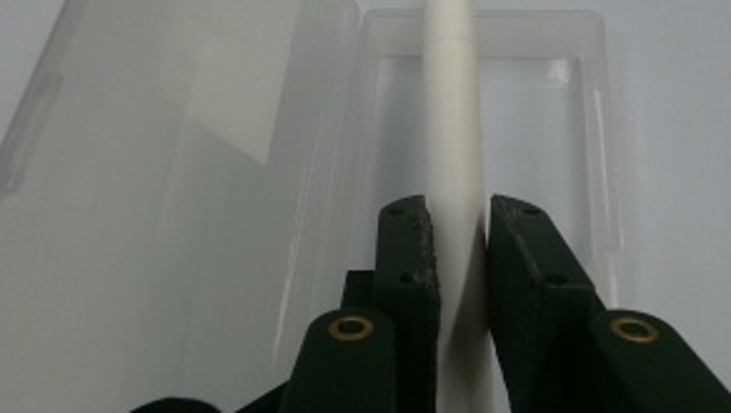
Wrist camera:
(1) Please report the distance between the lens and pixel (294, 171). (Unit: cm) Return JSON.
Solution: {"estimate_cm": 14.7}
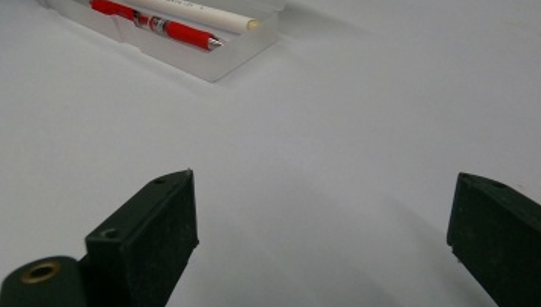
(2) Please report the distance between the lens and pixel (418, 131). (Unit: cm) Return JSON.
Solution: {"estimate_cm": 16.9}
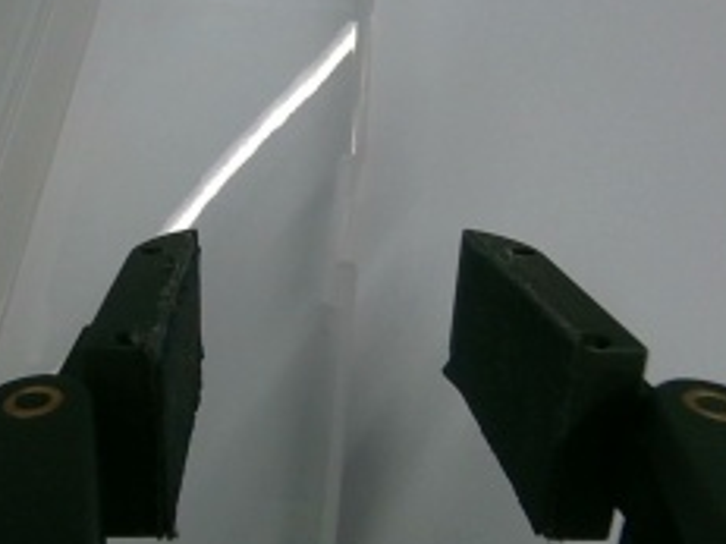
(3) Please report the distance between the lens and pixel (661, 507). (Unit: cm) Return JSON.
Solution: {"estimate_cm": 6.8}
